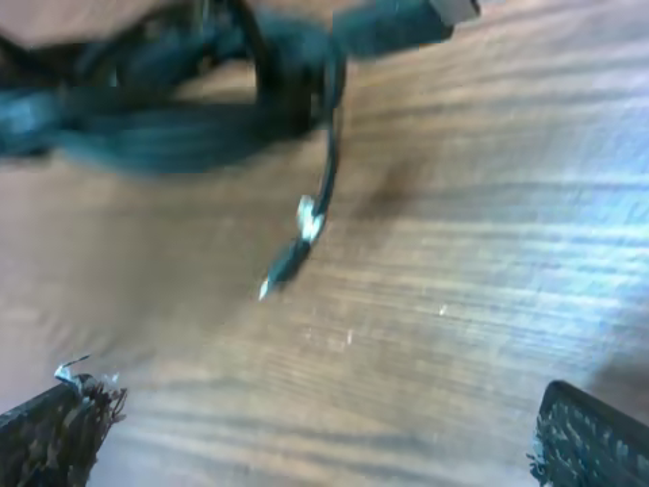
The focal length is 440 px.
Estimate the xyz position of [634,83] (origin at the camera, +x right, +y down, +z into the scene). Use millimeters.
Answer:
(92, -48, 128)

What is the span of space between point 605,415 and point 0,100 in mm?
136

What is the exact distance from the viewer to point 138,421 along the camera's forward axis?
0.271 m

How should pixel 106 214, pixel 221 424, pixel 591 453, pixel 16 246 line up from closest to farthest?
1. pixel 591 453
2. pixel 221 424
3. pixel 106 214
4. pixel 16 246

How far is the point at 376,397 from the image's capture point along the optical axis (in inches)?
6.69

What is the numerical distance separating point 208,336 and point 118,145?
0.156 metres

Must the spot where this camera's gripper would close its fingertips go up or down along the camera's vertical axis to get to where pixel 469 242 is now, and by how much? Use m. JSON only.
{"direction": "up", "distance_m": 0.035}

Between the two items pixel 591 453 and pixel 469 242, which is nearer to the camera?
pixel 591 453

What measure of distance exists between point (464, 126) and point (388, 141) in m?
0.032

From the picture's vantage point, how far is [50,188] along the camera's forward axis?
0.406m

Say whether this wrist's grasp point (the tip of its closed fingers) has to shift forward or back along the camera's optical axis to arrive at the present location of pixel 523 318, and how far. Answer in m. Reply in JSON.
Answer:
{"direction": "forward", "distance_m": 0.045}

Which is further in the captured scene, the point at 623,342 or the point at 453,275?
the point at 453,275

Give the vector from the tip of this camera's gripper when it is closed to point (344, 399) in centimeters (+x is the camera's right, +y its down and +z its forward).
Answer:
(0.7, 2.9, 8.4)

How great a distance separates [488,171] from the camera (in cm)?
15.3

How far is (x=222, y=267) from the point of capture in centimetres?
23.7

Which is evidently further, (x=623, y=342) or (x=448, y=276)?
(x=448, y=276)

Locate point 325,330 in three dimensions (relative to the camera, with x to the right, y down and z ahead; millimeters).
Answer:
(0, 37, 189)

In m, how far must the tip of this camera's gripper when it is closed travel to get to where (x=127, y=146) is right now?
0.073

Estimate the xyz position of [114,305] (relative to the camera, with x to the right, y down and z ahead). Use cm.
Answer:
(-14.6, 4.3, 30.6)

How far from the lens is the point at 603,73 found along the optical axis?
0.438 feet

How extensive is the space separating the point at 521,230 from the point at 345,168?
0.260 ft

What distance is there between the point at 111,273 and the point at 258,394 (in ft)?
0.550

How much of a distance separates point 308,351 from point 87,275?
22.8cm

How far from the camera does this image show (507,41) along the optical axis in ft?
0.503

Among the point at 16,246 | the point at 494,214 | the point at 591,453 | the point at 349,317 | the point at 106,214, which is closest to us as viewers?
the point at 591,453

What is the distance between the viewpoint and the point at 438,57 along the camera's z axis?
0.170 m

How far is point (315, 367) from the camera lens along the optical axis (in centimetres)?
19.0
